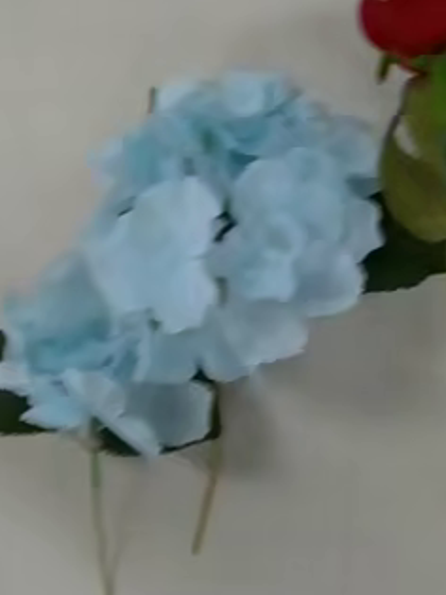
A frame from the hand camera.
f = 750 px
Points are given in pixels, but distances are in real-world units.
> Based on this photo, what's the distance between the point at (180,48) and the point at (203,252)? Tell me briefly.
Close to 16.4 centimetres.
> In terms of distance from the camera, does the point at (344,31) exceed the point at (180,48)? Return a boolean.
false
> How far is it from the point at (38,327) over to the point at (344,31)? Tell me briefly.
Around 21.6 centimetres, point to point.
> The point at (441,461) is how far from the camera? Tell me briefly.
Roughly 35.9 centimetres.
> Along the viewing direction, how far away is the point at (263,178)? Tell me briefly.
About 32.1 centimetres.
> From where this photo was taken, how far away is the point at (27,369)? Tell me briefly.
Roughly 38.4 centimetres from the viewpoint.
